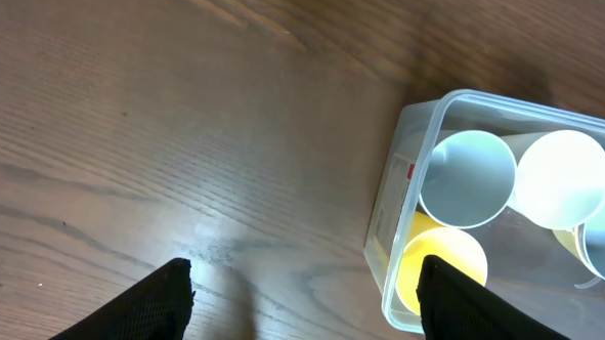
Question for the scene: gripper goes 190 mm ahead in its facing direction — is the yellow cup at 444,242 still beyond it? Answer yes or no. No.
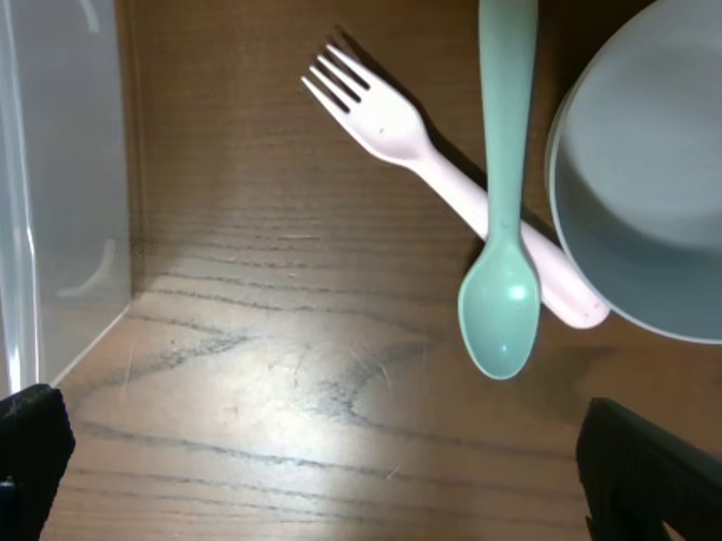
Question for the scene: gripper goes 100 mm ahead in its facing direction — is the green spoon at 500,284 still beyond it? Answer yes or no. Yes.
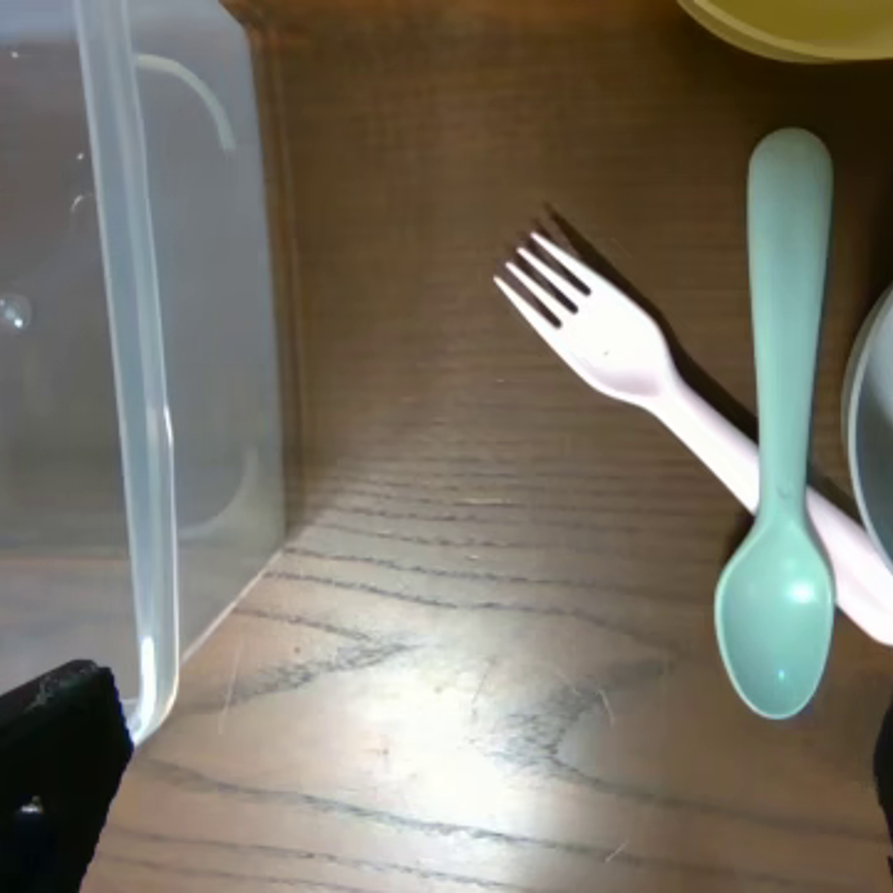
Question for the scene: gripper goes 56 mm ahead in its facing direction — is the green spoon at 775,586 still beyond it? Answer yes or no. Yes.
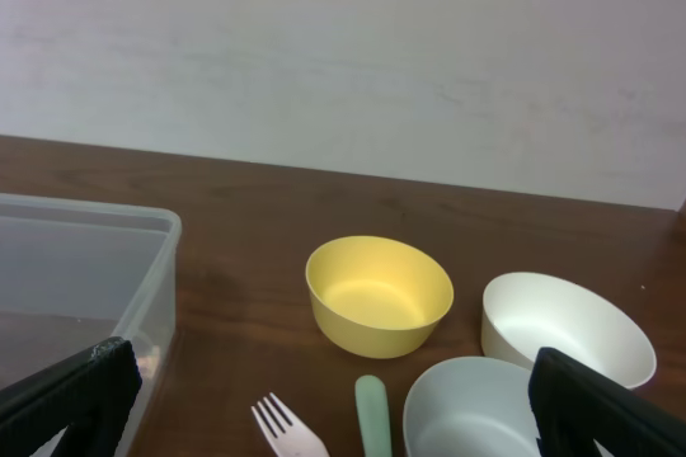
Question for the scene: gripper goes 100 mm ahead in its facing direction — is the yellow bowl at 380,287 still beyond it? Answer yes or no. Yes.
